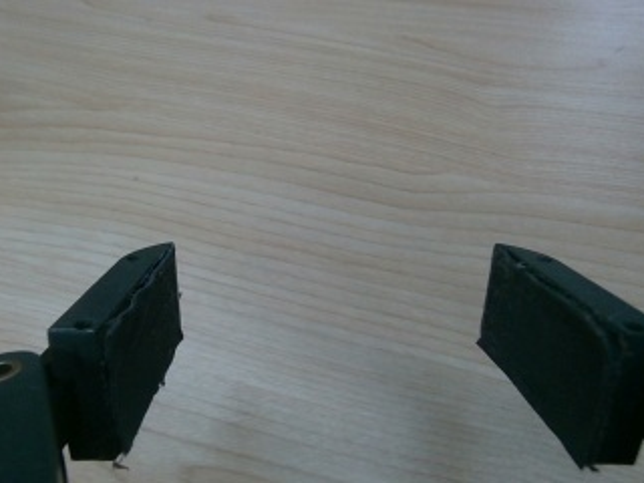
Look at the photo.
- the spot at (27, 93) observed depth (centimetres): 21.6
- Distance (the spot at (488, 455), the spot at (417, 224)) (centimetres): 7.7
- distance from the spot at (27, 93) to the spot at (164, 139) (centimetres): 9.1
- the spot at (417, 224) observed depth (centimetres): 16.1
